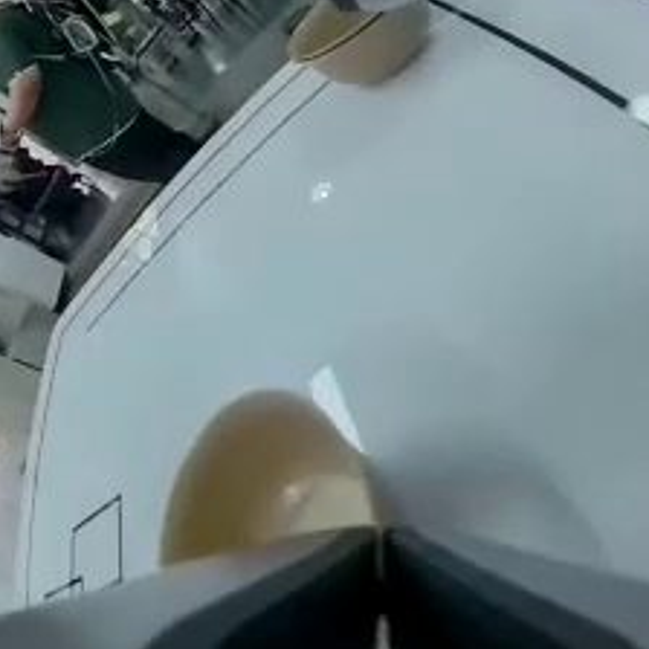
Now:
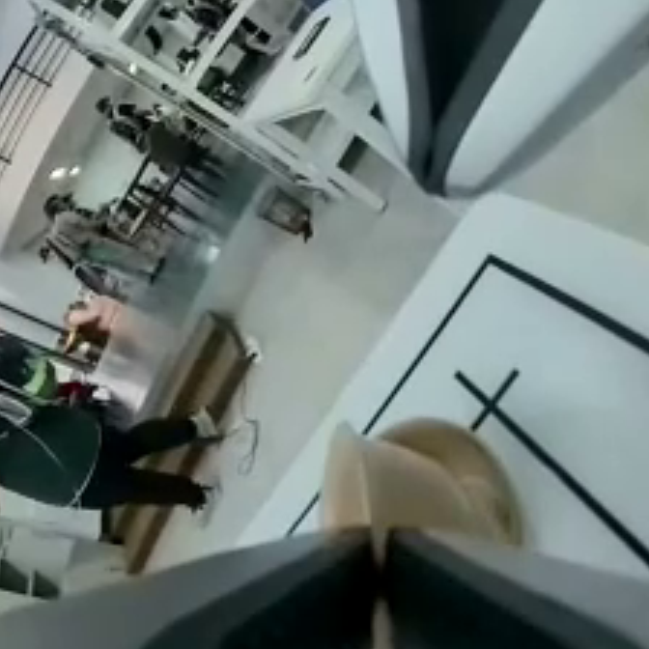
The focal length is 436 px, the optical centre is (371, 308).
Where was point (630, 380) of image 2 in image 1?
out of view
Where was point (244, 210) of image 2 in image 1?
[268, 25]
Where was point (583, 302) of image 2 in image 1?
out of view
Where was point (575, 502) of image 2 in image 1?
[461, 22]
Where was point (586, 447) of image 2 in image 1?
out of view
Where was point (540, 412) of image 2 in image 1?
out of view
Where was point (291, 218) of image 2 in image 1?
hidden
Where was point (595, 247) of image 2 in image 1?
out of view
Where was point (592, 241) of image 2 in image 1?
out of view
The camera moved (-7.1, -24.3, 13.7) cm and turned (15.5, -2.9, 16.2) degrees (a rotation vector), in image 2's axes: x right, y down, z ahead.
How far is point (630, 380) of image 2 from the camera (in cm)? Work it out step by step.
In image 1: out of view, so can't triangulate
Depth by eye ≈ 20.5 cm
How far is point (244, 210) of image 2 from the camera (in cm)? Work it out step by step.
In image 1: (268, 25)
Lens distortion: too large to triangulate
Depth by eye ≈ 300.9 cm
